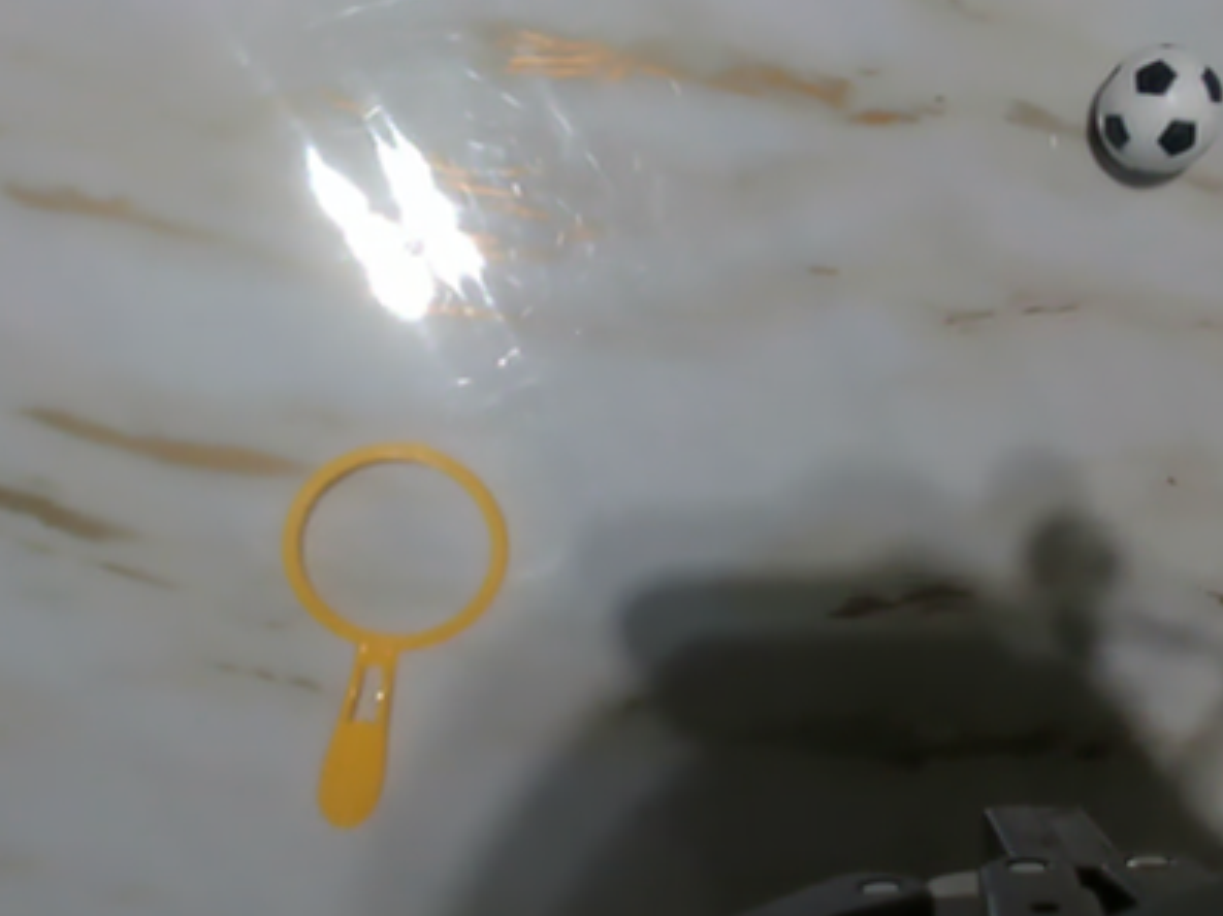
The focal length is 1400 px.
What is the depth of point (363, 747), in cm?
40.3
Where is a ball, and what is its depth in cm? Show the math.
Position in the image: (1159, 100)
Edges: (1116, 69), (1199, 152)
Span in the image = sqrt((1199 - 1116)^2 + (152 - 69)^2) = 117 px
Actual span: about 3.4 cm
Distance = focal length * actual span / span in the image = 1400 * 3.4 / 117 = 40.7 cm
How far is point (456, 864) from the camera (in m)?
0.411
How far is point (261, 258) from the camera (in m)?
0.385
